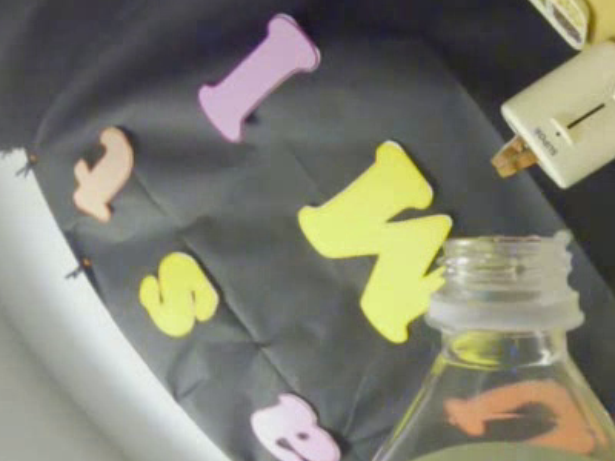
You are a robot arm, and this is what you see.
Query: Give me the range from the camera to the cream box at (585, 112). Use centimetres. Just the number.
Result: 40.5
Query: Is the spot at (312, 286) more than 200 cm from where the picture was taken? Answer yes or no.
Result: No
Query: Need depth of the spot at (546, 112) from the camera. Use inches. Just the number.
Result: 16.8
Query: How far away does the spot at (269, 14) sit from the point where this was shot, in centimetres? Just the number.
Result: 90.8
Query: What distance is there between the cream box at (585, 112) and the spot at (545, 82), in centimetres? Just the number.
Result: 5.5
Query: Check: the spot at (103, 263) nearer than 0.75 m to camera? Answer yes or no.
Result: No
